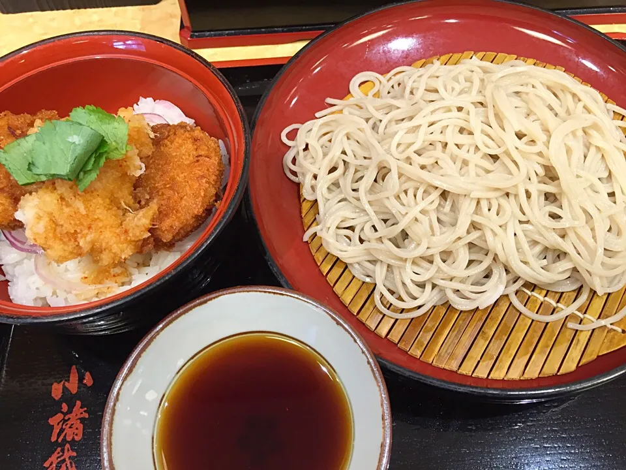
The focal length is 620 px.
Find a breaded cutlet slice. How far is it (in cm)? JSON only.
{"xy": [180, 181], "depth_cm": 31.2}
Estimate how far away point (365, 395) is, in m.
0.261
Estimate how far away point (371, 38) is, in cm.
41.6
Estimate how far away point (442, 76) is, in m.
0.383
